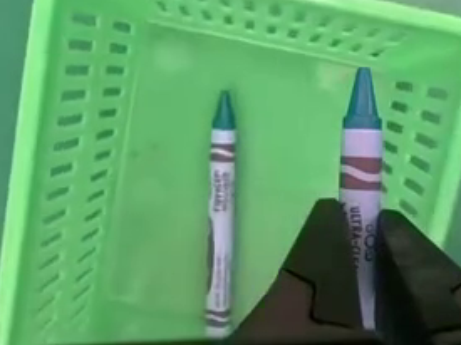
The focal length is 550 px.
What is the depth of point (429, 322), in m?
0.067
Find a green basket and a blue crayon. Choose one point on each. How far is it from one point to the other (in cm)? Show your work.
Green basket: pixel (88, 91), depth ≈ 15.3 cm
Blue crayon: pixel (359, 181), depth ≈ 10.6 cm
Difference in the image plane ≈ 7.5 cm
Depth difference = 15.3 - 10.6 = 4.7 cm
Total distance = √(difference in the image plane² + depth difference²) = √(7.5² + 4.7²) = 8.9 cm
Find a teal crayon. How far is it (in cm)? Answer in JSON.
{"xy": [220, 216], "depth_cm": 18.5}
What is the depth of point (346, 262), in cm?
8.0
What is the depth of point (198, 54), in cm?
18.7
